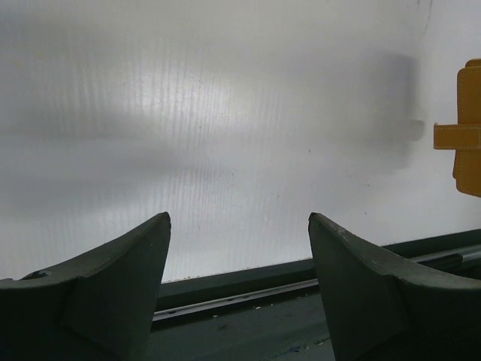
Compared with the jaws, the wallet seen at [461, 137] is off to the right.
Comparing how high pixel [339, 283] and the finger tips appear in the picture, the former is lower.
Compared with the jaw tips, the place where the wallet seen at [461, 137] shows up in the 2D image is higher.
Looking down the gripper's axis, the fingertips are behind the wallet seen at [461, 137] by 7.8 cm.
